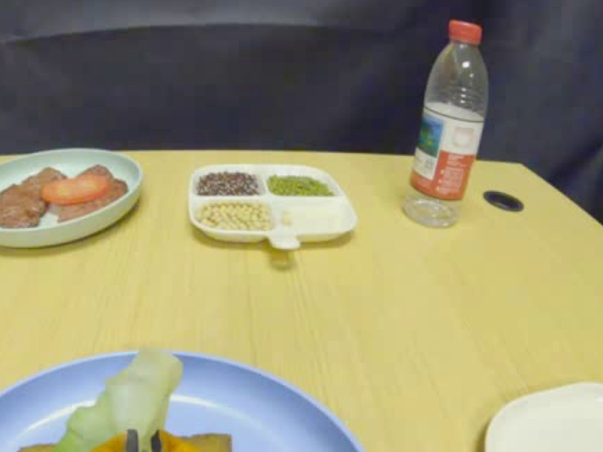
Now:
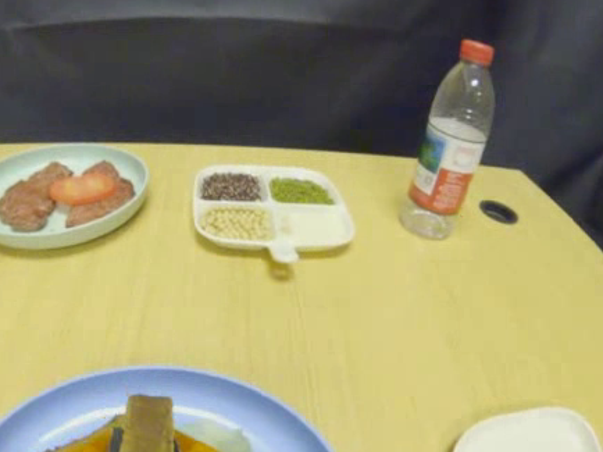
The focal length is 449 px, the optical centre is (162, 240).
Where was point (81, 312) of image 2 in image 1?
[73, 304]
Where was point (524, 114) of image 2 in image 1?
[520, 107]
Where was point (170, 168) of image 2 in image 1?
[165, 170]
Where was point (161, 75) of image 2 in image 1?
[155, 83]
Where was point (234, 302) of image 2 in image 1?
[234, 291]
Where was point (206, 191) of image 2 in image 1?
[202, 188]
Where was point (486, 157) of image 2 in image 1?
[486, 144]
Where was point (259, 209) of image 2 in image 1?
[256, 202]
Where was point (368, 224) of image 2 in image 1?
[371, 214]
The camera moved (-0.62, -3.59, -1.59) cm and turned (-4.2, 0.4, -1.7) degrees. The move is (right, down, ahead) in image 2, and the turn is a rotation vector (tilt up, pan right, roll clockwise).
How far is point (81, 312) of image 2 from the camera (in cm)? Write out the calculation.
Same point in image 1: (73, 304)
Lens distortion: too large to triangulate
Depth ≈ 34.3 cm
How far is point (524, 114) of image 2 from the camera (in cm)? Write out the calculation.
Same point in image 1: (520, 107)
Lens distortion: too large to triangulate
Depth ≈ 62.3 cm
